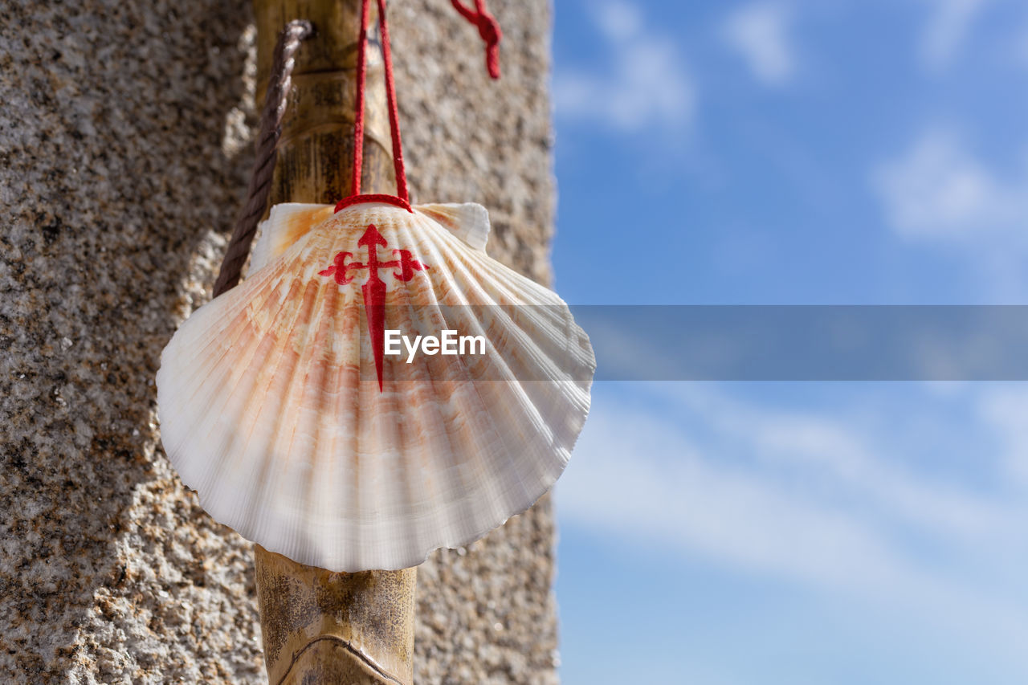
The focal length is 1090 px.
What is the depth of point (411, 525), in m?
0.265
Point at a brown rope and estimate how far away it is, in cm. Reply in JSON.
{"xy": [263, 153], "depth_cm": 31.6}
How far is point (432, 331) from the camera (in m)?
0.283
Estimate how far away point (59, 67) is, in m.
0.324
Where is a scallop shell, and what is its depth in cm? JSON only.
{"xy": [333, 413], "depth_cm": 27.4}
